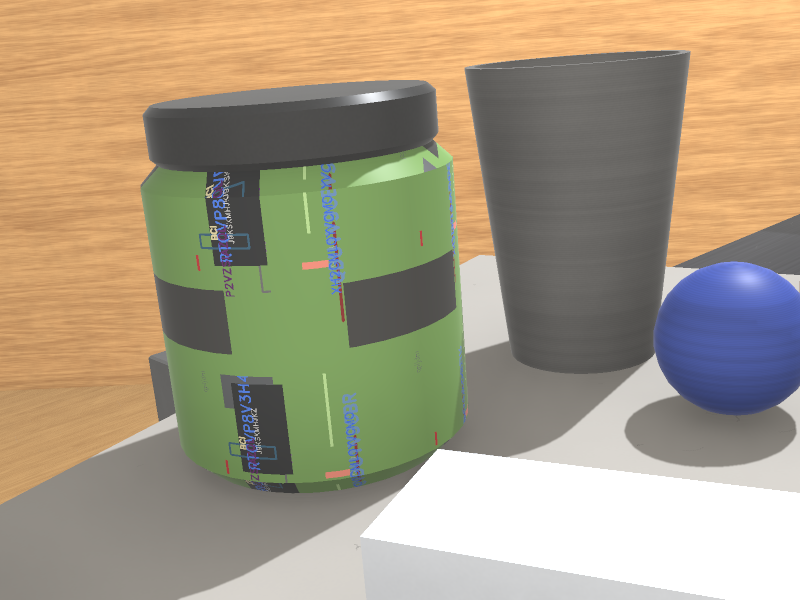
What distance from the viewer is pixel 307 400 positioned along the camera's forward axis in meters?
0.22

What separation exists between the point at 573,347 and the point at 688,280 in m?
0.05

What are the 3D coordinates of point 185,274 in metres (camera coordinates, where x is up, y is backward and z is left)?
(0.006, -0.224, 0.052)

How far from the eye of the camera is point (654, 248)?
292 millimetres

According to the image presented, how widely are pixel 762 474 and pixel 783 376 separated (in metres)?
0.03

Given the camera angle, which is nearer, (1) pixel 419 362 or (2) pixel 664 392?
(1) pixel 419 362

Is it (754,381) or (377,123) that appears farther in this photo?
(754,381)

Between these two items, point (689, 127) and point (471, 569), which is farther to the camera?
point (689, 127)

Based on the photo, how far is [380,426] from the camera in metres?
0.23

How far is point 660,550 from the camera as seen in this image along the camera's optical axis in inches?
5.75

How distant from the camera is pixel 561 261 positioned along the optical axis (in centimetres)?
28.8

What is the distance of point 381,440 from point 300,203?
63mm

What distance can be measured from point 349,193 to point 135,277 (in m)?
2.50

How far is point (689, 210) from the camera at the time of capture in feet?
7.97

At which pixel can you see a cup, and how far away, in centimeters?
(580, 199), 27.9 centimeters

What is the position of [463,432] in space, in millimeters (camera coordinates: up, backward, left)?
(-38, -265, -18)

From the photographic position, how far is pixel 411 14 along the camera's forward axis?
234.4 cm

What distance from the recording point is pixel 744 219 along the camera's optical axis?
2425 millimetres

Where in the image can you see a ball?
[731, 338]
